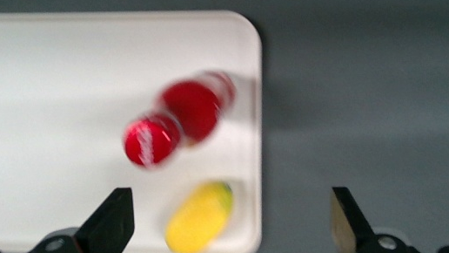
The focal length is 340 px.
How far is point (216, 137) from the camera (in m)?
0.358
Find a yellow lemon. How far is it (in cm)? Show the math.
Location: (197, 217)
Edges: (172, 251), (228, 187)
Apparent size = √((228 − 172)² + (251 − 187)²) = 85 px
True size ≈ 8.0 cm
Depth = focal length × true size ÷ apparent size = 340 × 8.0 ÷ 85 = 32.0 cm
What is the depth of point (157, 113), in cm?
21.2
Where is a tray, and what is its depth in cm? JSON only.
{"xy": [54, 87], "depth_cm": 36.2}
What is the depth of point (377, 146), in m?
0.356
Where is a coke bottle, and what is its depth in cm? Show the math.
Location: (189, 112)
Edges: (164, 88), (192, 145)
Apparent size = √((192 − 164)² + (145 − 88)²) = 64 px
True size ≈ 4.7 cm
Depth = focal length × true size ÷ apparent size = 340 × 4.7 ÷ 64 = 25.0 cm
